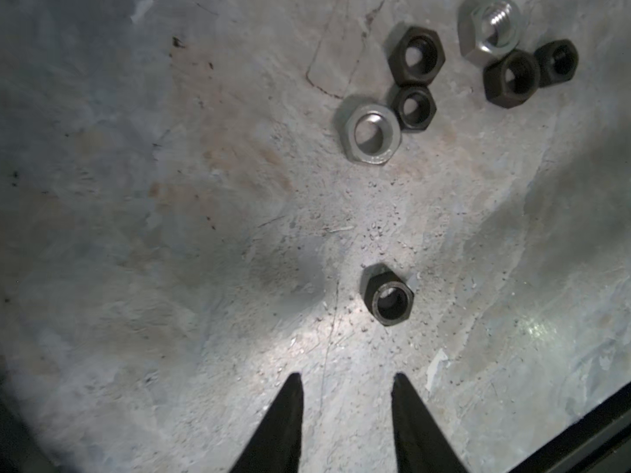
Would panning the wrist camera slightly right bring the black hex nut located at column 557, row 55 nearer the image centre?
Yes
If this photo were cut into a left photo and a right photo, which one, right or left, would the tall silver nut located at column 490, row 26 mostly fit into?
Right
